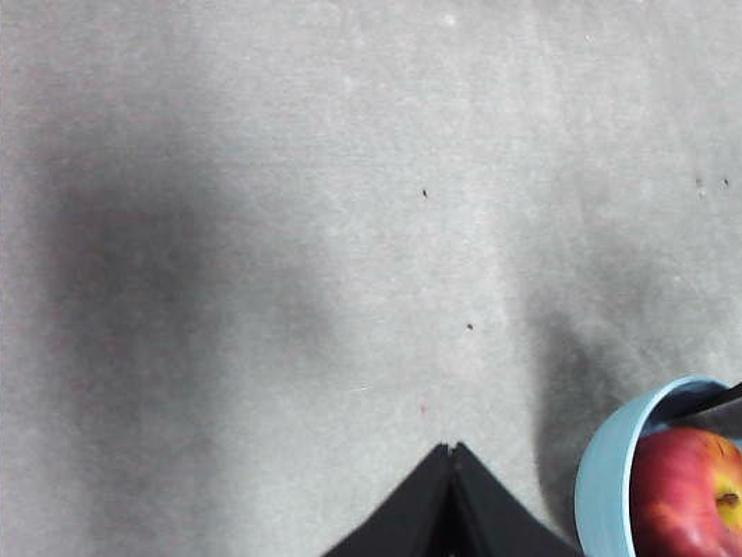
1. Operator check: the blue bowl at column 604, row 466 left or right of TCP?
right
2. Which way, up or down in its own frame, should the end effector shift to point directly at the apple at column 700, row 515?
down
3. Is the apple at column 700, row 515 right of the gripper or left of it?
right
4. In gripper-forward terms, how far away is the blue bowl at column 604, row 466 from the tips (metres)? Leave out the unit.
0.128
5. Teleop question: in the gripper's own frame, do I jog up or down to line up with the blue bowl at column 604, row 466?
down
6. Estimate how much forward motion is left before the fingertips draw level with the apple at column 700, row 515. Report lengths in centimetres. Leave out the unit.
11.4
